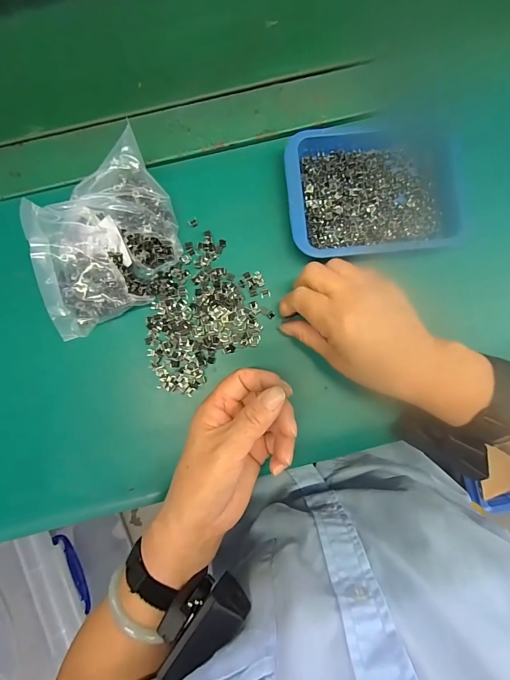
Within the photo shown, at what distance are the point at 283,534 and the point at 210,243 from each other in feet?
0.877

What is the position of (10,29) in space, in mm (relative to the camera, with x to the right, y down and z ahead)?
(-252, -320, 348)

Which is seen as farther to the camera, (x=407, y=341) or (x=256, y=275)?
(x=256, y=275)

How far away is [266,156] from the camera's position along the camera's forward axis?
318 mm

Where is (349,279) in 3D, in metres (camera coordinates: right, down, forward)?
(0.071, -0.046, 0.254)

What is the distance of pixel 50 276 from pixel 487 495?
0.972m

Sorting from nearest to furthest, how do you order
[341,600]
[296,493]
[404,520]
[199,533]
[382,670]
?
1. [382,670]
2. [341,600]
3. [199,533]
4. [404,520]
5. [296,493]

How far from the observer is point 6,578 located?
2.041 ft

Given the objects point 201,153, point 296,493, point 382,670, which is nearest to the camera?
point 382,670

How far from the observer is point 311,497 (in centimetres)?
33.4

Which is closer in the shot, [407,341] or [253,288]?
[407,341]

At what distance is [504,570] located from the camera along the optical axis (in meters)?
0.207

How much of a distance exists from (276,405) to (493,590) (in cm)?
16.7

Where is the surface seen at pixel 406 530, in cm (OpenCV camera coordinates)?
(11.5, 14.5, 25.6)

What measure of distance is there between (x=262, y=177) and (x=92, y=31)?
10.31 inches

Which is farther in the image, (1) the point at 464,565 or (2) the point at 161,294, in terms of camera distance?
(2) the point at 161,294

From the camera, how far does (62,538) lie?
69.1cm

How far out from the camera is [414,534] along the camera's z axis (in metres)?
0.250

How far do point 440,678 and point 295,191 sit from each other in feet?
1.079

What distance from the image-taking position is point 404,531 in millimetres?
255

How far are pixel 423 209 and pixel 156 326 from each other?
0.268m

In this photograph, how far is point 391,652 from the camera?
0.174 m

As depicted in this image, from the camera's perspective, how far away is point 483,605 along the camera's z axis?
194 millimetres
